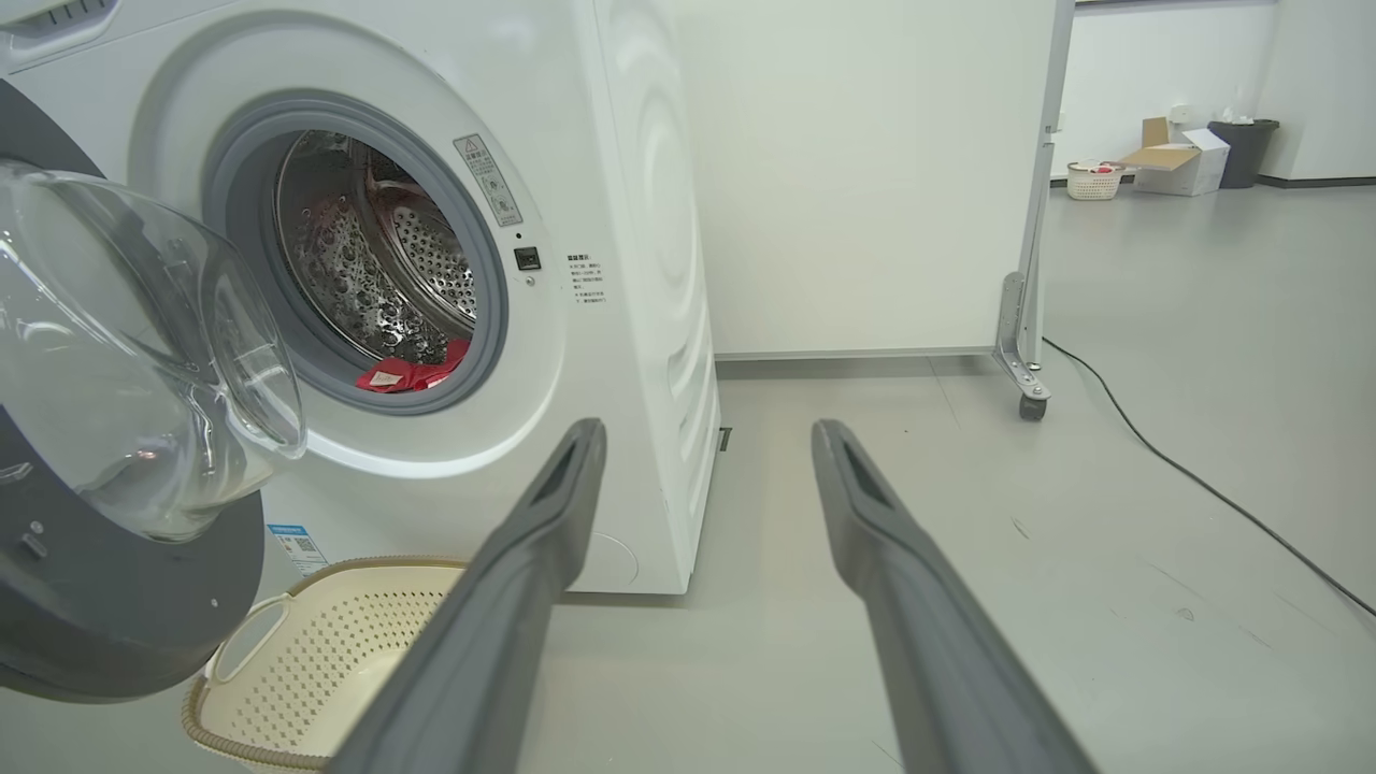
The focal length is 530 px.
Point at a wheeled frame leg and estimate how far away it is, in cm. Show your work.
Position in the image: (1015, 283)
Endpoints: (1003, 284), (1031, 420)
Size in pixels = sqrt((1031 - 1003)^2 + (420 - 284)^2) = 139 px
Physical size: about 24.3 cm
Depth = focal length * physical size / size in pixels = 530 * 24.3 / 139 = 92.7 cm
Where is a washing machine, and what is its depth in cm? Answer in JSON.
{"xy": [423, 148], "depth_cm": 44.0}
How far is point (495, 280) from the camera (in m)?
0.485
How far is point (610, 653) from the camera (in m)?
0.611
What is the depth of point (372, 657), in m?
0.629
